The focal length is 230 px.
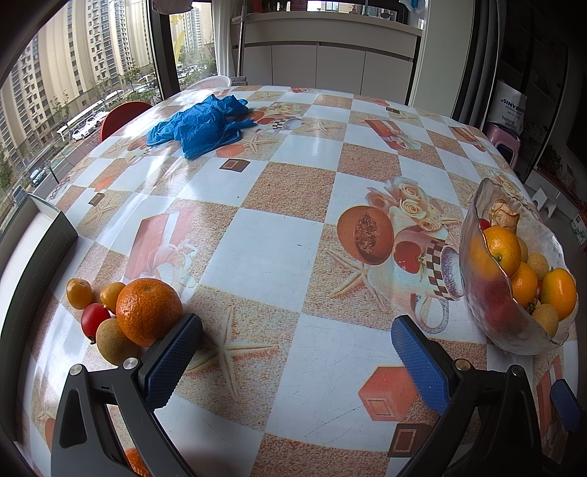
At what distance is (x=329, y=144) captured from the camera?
225 millimetres

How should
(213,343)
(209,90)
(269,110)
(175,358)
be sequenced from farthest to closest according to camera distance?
(209,90)
(269,110)
(213,343)
(175,358)

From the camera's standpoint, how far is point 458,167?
22.0cm

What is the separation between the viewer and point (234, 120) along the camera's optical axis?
27.2cm

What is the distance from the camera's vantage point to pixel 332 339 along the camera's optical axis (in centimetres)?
10.9

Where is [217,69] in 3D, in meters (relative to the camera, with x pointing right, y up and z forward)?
(-0.542, 1.256, 1.119)

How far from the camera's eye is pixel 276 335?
110mm

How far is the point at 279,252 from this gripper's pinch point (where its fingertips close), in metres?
0.04

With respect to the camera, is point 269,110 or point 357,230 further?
point 269,110

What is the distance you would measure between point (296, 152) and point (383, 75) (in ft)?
4.30

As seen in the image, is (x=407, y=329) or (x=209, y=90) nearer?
(x=407, y=329)

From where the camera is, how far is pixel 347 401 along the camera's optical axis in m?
0.09

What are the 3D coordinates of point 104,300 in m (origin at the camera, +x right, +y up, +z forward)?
(-0.117, -0.030, 0.099)

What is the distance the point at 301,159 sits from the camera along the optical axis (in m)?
0.20

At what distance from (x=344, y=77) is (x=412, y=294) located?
144.6cm

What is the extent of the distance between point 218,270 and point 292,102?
0.32m

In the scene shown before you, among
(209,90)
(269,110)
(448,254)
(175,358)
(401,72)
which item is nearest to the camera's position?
(175,358)

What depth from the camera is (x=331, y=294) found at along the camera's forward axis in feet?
0.41

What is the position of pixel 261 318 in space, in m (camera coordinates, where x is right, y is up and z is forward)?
(-0.018, -0.036, 0.116)

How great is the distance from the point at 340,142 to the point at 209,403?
259mm

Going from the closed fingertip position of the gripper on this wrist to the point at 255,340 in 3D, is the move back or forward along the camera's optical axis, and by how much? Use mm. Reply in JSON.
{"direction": "back", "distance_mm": 22}

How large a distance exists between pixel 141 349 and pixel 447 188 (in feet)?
0.95

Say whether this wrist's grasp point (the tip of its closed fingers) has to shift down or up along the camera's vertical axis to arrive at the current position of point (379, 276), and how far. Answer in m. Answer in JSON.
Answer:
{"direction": "up", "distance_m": 0.019}

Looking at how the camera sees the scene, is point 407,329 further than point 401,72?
No

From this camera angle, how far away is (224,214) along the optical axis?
0.16 meters

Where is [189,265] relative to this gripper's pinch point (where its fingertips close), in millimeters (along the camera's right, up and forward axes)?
(-68, 26, 4)
